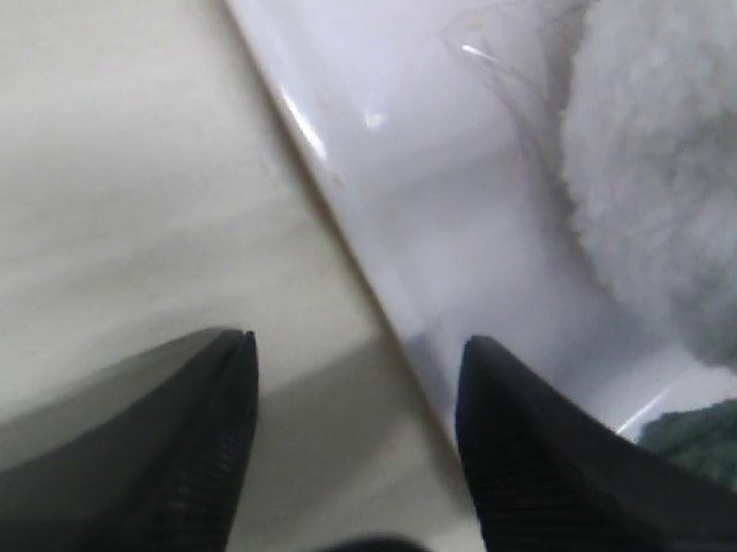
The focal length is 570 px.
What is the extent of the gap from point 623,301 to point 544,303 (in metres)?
0.027

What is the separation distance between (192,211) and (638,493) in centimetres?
9.7

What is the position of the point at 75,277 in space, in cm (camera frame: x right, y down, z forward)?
(-5.9, 0.6, 11.6)

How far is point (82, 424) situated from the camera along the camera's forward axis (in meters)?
0.118

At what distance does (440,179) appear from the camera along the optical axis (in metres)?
0.144

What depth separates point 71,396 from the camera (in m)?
0.117

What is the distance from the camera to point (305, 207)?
132mm

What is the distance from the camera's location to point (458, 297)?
14.8 centimetres

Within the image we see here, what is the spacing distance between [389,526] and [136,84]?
12.0 centimetres

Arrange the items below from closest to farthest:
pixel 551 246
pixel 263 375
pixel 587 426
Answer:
pixel 587 426, pixel 263 375, pixel 551 246

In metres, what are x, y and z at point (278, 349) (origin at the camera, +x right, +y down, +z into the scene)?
(-0.020, 0.023, 0.132)

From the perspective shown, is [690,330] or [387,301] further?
[387,301]

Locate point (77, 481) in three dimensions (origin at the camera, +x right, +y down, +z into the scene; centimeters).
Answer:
(-3.1, 2.5, 6.2)

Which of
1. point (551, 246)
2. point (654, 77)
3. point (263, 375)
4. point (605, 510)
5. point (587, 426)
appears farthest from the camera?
point (551, 246)

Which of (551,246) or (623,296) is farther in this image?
(551,246)

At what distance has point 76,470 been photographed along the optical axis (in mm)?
64

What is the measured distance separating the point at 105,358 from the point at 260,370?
0.033 metres

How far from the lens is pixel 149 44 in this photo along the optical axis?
0.388 ft

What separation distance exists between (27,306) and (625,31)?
13.2 centimetres

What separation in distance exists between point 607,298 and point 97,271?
135 millimetres

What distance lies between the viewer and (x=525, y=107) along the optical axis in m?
0.153

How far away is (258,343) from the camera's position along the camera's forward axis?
0.130 meters

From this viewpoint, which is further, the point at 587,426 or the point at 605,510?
the point at 587,426
